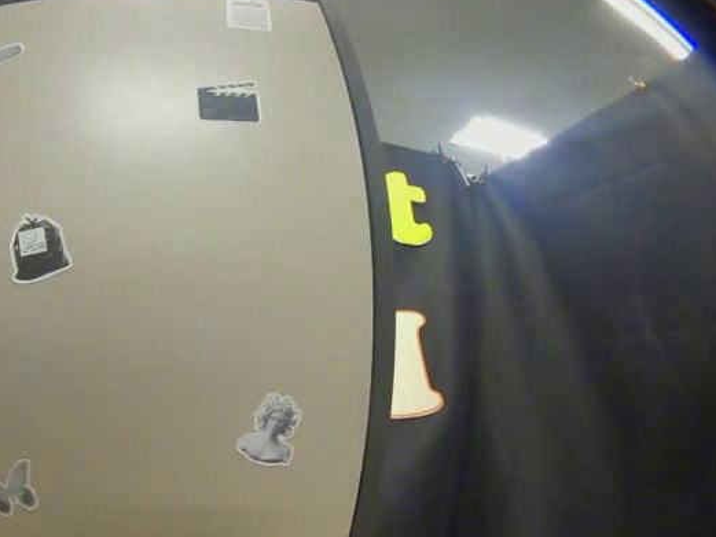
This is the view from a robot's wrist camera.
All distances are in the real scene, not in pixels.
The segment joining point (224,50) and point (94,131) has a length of 5.5 inches.
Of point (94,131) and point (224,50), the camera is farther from point (224,50).
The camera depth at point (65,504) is 7.5 inches.
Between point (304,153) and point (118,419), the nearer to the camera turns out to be point (118,419).
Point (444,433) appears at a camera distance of 39.1 inches.
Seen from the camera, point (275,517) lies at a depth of 9.6 inches.
